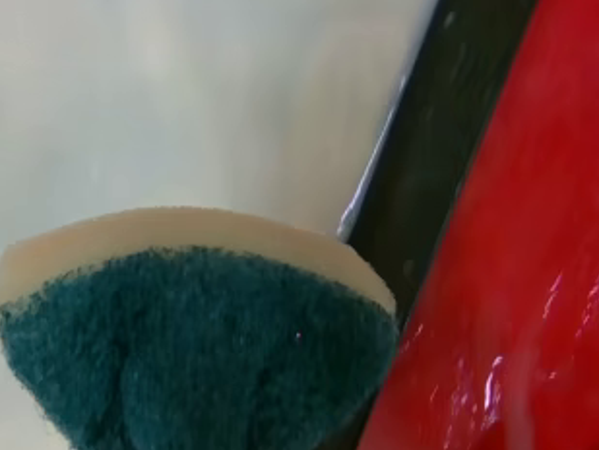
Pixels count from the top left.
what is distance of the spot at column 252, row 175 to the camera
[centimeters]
About 18.0 centimeters.
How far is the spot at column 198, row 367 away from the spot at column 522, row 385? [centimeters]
About 15.8 centimeters.
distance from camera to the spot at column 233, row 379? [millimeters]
About 81 millimeters.
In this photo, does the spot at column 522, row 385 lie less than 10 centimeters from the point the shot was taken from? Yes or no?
No.
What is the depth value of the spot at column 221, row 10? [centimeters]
About 17.5 centimeters.
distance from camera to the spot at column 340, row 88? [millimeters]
About 186 millimeters.
